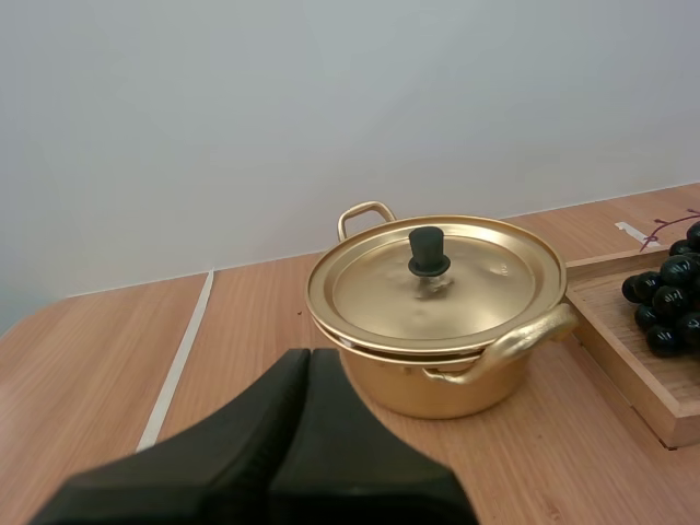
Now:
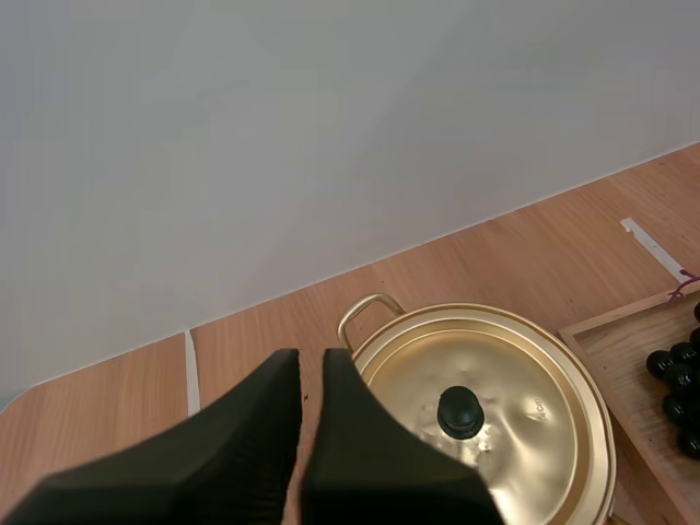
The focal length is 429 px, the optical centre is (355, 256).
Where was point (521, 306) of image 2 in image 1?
hidden
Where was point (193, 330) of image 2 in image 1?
[216, 272]
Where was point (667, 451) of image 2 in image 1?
[640, 353]
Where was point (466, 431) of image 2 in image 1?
[432, 272]
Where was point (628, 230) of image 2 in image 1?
[621, 228]
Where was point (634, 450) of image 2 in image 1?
[602, 341]
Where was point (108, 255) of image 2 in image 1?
[173, 165]
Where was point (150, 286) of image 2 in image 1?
[195, 209]
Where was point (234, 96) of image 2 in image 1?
[298, 43]
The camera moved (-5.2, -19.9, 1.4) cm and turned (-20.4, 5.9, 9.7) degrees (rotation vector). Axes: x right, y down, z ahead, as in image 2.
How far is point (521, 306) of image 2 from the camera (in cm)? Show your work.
In image 1: hidden, so can't triangulate
Estimated depth ≈ 37.9 cm
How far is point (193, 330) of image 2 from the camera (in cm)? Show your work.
In image 1: (216, 272)
Lens distortion: small
Without the rotation = (216, 272) rotated by (20.4, -5.9, -9.7) degrees = (149, 143)
Shift in y = 143 − 330 = -187 px
Pixels from centre = 143 − 256 = -113 px
Depth = (focal length × move down − pixels from centre × move ahead) ÷ shift = (429 × (-19.9) − (-113) × 1.4) ÷ (-187) = (-8537.1 − (-158.2)) ÷ (-187) = -8378.9 ÷ (-187) = 44.8 cm
